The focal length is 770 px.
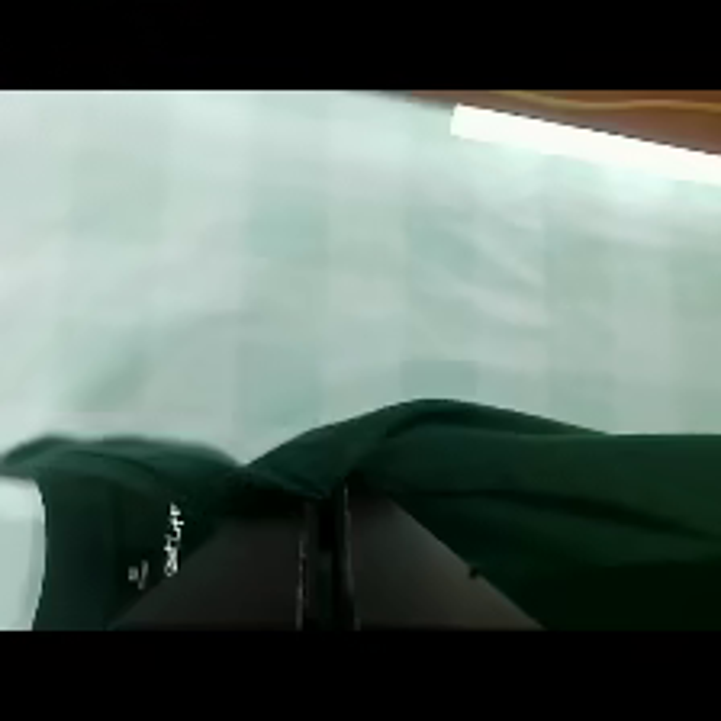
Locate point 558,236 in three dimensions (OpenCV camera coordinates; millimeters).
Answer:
(117, -72, 408)

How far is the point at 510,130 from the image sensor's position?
41.1 centimetres

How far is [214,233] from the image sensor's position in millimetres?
358

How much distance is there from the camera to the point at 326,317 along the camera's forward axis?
366 mm

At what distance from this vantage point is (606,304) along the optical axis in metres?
0.408

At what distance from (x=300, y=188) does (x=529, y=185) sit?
12.5 centimetres

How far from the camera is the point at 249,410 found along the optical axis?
34.7 cm

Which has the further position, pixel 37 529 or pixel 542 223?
pixel 542 223

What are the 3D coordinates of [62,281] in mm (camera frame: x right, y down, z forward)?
(-119, -40, 336)

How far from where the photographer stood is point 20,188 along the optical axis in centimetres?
33.9

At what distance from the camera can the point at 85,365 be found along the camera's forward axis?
33.1cm

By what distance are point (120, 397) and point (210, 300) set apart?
5.9 centimetres

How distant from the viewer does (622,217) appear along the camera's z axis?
42.1 centimetres

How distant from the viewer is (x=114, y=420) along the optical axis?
330 millimetres

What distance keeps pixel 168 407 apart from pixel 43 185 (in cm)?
11.3

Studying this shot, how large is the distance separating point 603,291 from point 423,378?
11.6 centimetres

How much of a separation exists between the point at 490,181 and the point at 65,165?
21.0 centimetres

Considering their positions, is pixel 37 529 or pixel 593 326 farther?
pixel 593 326

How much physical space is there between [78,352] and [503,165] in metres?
0.235

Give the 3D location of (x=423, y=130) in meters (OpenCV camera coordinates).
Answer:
(0.045, -0.125, 0.398)

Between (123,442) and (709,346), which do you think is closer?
(123,442)
